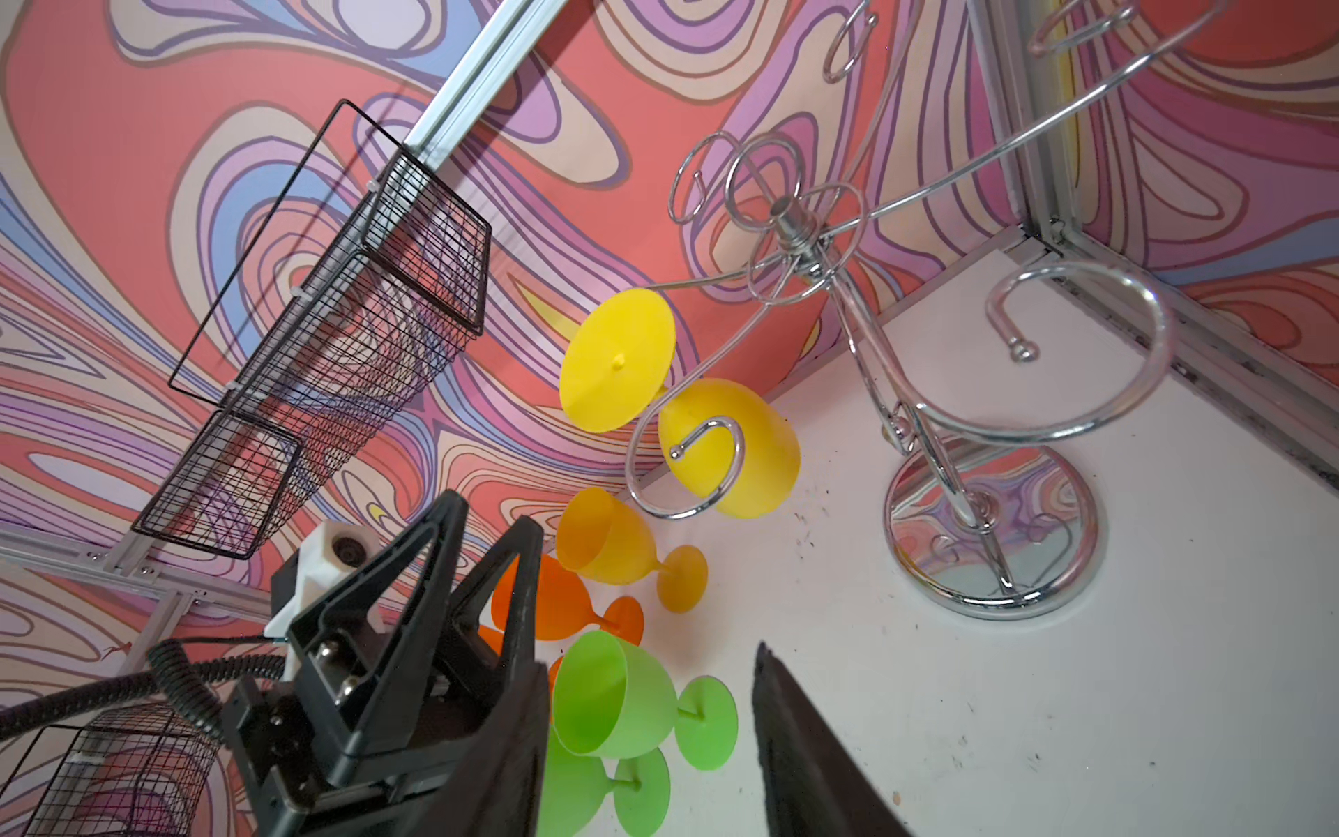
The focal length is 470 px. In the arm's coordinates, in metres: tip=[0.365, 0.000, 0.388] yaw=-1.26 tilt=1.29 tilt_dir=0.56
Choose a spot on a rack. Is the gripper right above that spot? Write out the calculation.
Rack: at (992, 521)
Going straight down, the gripper lands at: (1002, 811)
Error right in the image ≈ 0.073 m, ignoring height (the point only appears left of the landing spot because of the viewpoint)
Error up in the image ≈ 0.165 m
Image right, in the arm's axes = (cos(yaw), sin(yaw)) = (cos(-1.26), sin(-1.26)) = (0.306, -0.952)
Image up, in the arm's axes = (-sin(yaw), cos(yaw)) = (0.952, 0.306)
Move = error right × image right + error up × image up = 0.073 × (0.306, -0.952) + 0.165 × (0.952, 0.306) = (0.179, -0.019) m
New position = tip + move = (0.365, 0.000) + (0.179, -0.019) = (0.544, -0.019) m
Distance to move = √(0.179² + (-0.019)²) = 0.180 m
Lined up (within 0.02 m)? 0.180 ≥ 0.02, so no
